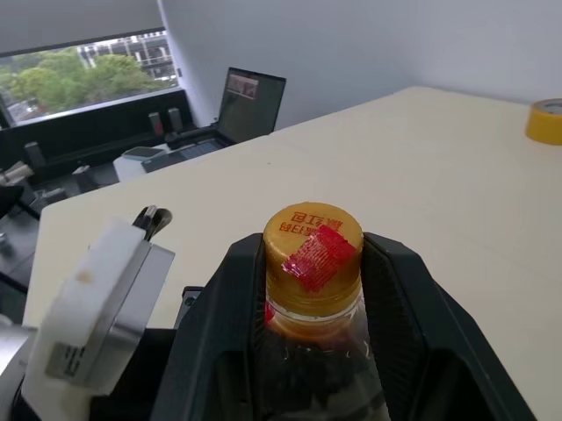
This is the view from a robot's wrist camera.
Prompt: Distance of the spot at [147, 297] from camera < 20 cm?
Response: Yes.

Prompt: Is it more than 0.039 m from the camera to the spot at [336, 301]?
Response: Yes.

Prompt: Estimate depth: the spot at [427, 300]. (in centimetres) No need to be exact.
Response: The spot at [427, 300] sits about 7 cm away.

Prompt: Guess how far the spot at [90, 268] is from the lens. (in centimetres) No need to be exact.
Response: Its depth is about 9 cm.

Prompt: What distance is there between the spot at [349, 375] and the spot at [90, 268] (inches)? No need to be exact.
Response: I get 3 in.

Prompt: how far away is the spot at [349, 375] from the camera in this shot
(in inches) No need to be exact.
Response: It's 4 in away.

